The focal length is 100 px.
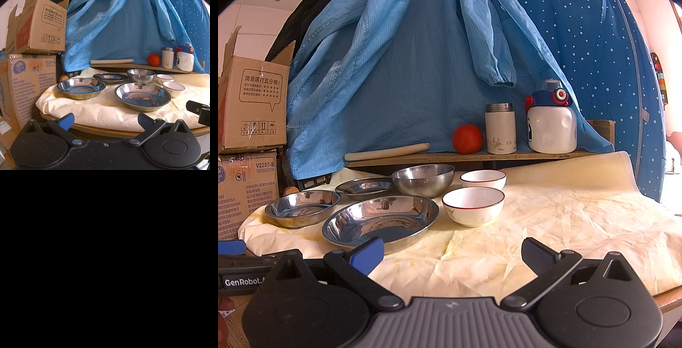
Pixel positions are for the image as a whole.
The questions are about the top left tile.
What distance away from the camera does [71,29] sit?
0.336 metres

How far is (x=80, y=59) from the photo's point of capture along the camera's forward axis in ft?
1.526

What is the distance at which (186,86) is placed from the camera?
1.161 ft

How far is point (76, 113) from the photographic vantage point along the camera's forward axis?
204 millimetres

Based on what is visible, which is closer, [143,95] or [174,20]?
[143,95]

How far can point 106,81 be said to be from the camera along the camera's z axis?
1.263 ft

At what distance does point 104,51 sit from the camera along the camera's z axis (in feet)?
1.687

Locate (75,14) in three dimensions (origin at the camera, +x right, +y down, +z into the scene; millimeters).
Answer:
(-125, -310, 299)

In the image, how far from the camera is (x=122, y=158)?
0.149ft

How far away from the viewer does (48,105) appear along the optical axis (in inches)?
8.44

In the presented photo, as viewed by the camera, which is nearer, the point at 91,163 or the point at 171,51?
the point at 91,163

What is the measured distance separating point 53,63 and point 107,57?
0.299 m

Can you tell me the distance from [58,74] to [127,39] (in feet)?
1.326

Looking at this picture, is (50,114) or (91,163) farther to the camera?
(50,114)

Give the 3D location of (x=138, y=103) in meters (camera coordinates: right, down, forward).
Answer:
(0.087, 0.035, 0.249)

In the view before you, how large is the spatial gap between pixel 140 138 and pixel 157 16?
56.9cm

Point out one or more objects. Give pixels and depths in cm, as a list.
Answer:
- deep steel bowl [141,76]: 36.0 cm
- cardboard boxes [30,73]: 23.4 cm
- smaller steel plate [110,77]: 46.8 cm

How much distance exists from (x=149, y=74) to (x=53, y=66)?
0.414 m
